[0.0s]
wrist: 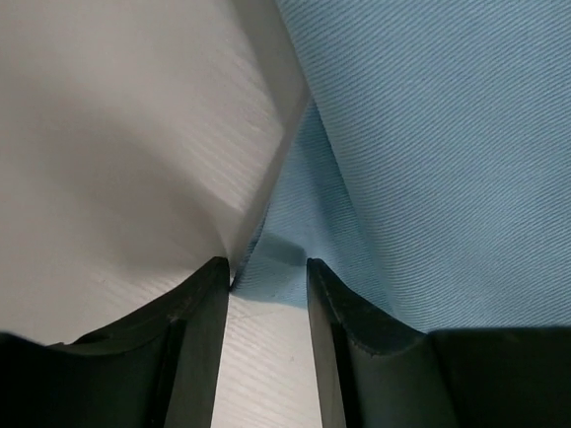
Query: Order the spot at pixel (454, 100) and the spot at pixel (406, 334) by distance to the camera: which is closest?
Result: spot at pixel (406, 334)
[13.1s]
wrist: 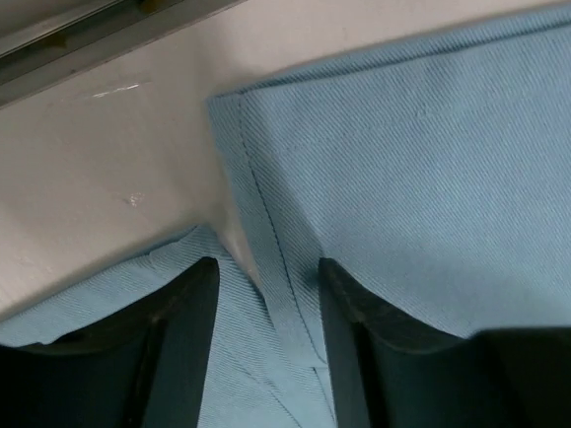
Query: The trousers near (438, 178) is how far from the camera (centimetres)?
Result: 16
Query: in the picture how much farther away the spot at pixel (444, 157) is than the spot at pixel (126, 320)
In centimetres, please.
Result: 7
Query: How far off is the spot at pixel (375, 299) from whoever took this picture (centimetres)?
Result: 10
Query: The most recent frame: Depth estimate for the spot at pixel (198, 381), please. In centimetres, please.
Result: 12
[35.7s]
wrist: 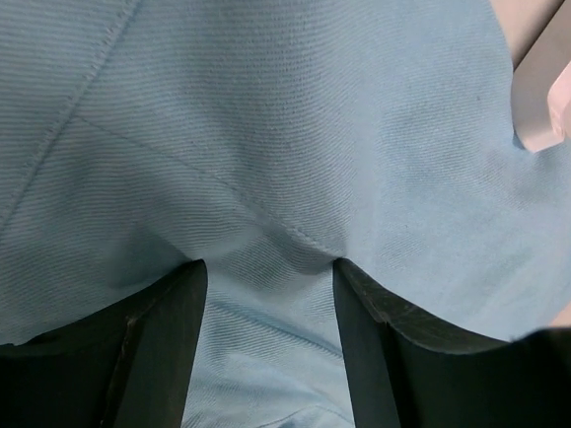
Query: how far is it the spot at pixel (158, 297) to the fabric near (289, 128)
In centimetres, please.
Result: 6
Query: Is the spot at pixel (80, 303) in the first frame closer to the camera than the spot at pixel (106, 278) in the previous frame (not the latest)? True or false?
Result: true
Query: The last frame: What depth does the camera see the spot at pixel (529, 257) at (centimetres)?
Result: 25
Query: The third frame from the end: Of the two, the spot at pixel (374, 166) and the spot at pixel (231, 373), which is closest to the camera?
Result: spot at pixel (374, 166)
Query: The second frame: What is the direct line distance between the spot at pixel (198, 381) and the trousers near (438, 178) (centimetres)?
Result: 12
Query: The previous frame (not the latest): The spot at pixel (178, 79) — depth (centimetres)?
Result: 14
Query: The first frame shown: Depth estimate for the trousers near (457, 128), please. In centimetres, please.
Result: 12
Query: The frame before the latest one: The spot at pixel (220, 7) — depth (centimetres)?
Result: 13
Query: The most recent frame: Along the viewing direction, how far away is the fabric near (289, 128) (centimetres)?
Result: 12
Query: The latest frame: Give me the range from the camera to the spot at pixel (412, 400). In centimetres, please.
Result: 6
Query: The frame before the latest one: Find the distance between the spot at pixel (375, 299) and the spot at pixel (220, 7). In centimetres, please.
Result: 11
